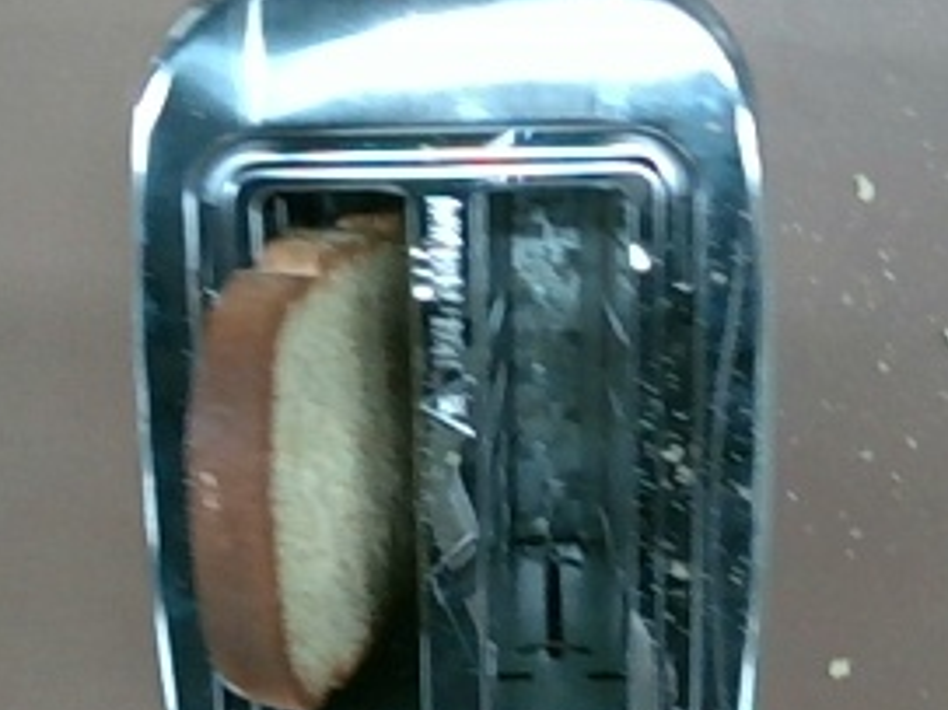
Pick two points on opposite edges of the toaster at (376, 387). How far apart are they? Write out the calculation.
True size ≈ 15.2 cm
Edge pixels: (138, 394), (767, 376)
Apparent size = √((767 − 138)² + (394 − 376)²) = 629 px
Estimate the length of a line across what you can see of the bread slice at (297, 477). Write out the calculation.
True size ≈ 10.8 cm
Edge pixels: (297, 232), (297, 708)
Apparent size = 708 − 232 = 476 px
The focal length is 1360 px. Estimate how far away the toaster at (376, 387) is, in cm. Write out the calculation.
Depth = focal length × true size / apparent size = 1360 × 15.2 / 629 = 32.9 cm
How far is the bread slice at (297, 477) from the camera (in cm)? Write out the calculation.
Depth = focal length × true size / apparent size = 1360 × 10.8 / 476 = 30.9 cm
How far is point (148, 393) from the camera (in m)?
0.328
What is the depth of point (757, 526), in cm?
33.4
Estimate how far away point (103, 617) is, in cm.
53.0
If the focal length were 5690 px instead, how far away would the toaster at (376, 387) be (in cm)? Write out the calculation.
Depth = focal length × true size / apparent size = 5690 × 15.2 / 629 = 137.5 cm
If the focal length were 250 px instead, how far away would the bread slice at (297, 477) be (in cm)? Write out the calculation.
Depth = focal length × true size / apparent size = 250 × 10.8 / 476 = 5.7 cm
